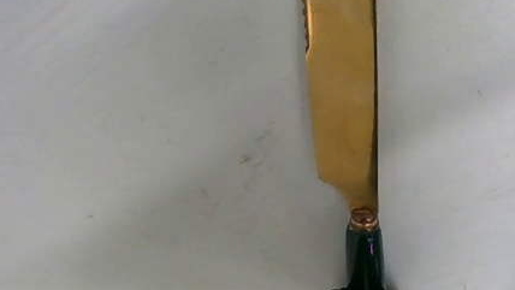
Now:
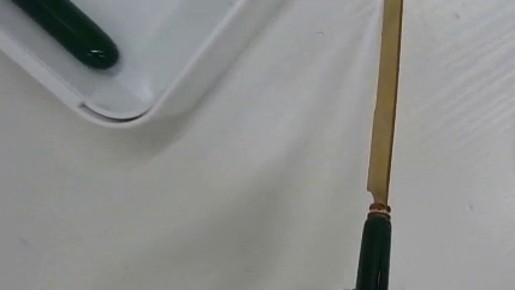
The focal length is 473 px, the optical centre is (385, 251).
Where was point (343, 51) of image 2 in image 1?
out of view
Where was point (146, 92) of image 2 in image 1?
out of view
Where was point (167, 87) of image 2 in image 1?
out of view
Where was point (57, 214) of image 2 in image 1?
out of view
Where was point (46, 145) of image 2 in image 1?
out of view
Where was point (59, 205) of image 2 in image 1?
out of view
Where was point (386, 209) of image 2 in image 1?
moved
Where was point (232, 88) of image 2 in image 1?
out of view
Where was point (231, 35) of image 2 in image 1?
out of view
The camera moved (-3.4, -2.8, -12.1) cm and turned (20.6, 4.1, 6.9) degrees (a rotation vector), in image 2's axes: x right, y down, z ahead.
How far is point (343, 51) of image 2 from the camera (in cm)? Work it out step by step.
Same point in image 1: out of view, so can't triangulate
Depth by eye ≈ 19.1 cm
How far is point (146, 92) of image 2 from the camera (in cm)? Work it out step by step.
Same point in image 1: out of view, so can't triangulate
Depth by eye ≈ 18.9 cm
